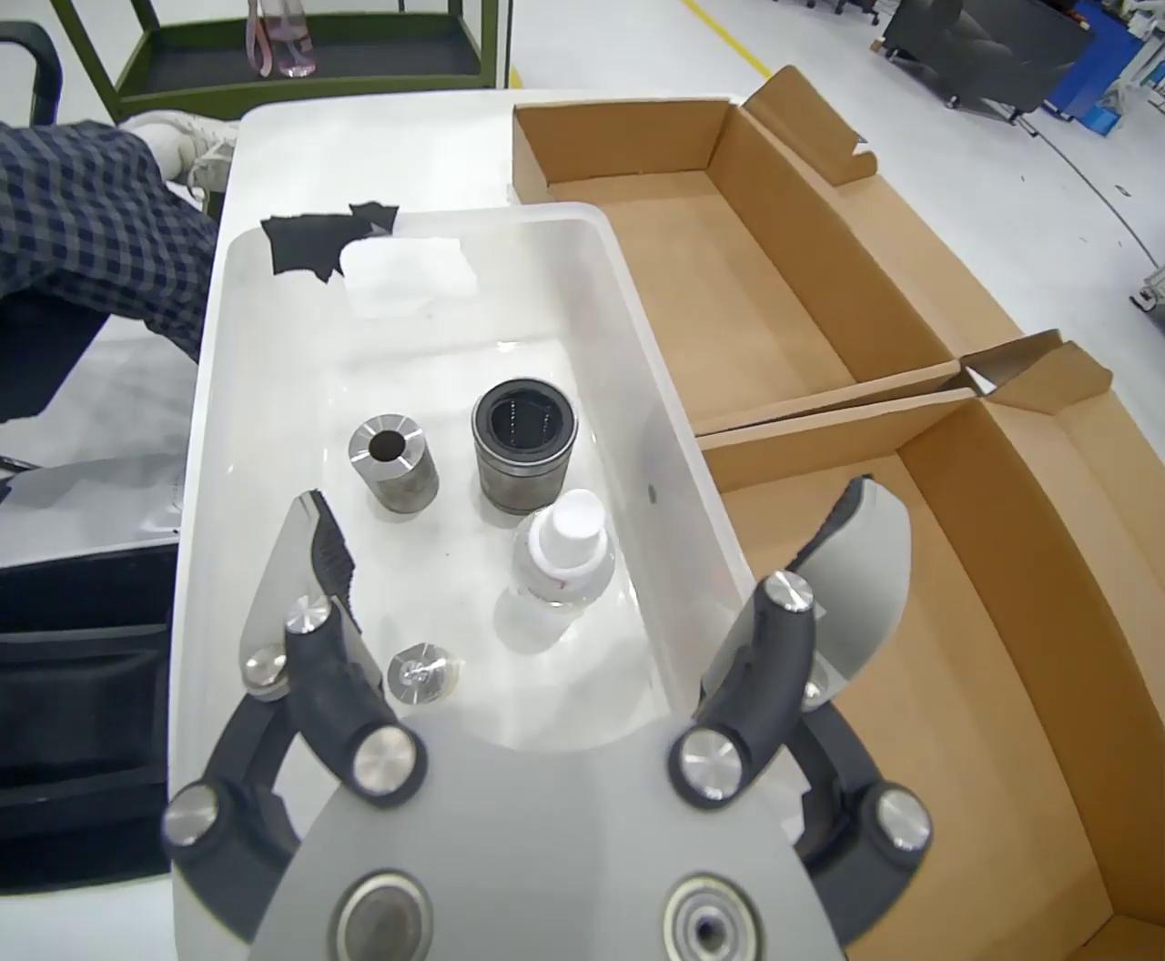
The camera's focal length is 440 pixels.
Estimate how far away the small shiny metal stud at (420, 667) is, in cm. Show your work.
Physical span ~ 2.5 cm
Opposite edges: (412, 646), (434, 701)
Apparent span = sqrt((434 - 412)**2 + (701 - 646)**2) = 59 px
Depth = focal length * physical span / apparent span = 440 * 2.5 / 59 = 18.6 cm
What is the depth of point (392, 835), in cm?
5.1
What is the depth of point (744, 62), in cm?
218.9
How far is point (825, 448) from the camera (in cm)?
26.3
